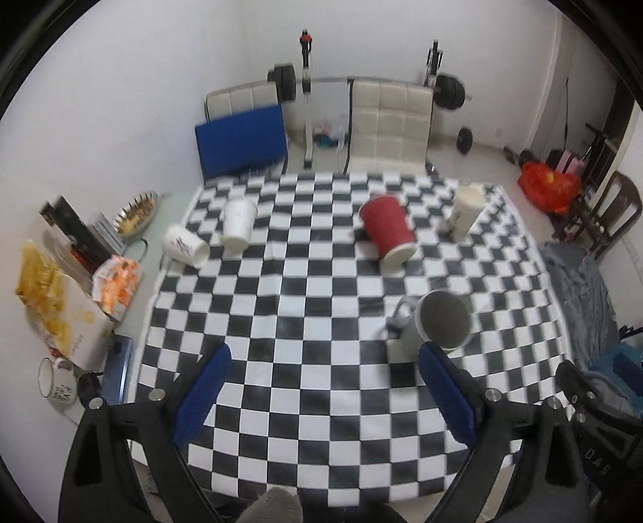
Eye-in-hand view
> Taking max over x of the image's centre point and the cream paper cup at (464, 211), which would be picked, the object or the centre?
the object
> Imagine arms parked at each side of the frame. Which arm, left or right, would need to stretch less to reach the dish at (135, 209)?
left
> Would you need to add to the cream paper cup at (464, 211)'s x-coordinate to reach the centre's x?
no
